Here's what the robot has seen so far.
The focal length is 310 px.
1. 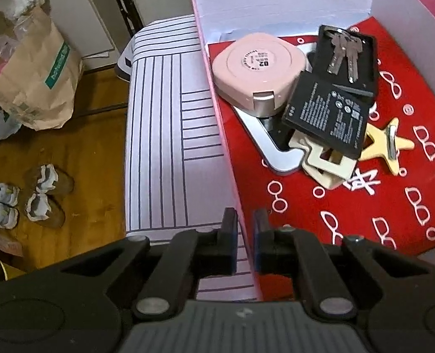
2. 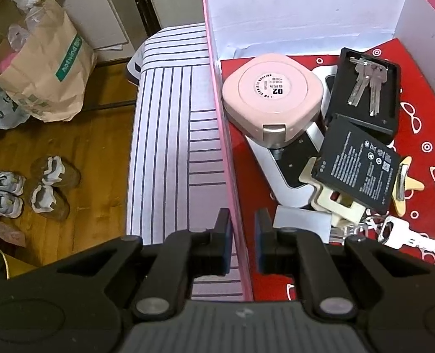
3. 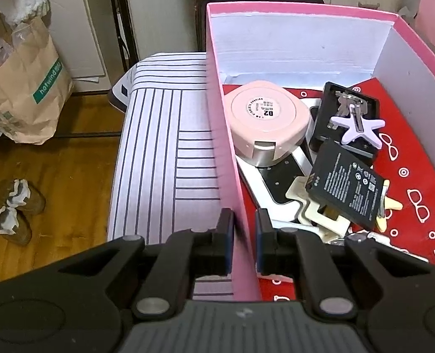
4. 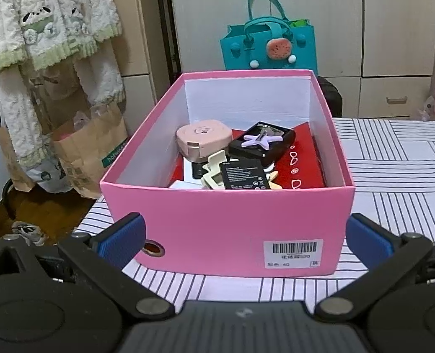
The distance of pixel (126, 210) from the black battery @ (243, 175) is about 14.3 centimeters.
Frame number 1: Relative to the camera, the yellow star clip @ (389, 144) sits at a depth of 22.2 centimeters.
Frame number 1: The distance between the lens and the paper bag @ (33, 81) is 79.5 centimeters.
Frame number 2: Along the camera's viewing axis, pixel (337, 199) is 20.8 centimeters out.
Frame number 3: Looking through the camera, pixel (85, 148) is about 109.8 centimeters away.
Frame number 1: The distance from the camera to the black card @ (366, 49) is 25.5 centimeters.
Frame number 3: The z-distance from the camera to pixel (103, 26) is 104.4 centimeters.
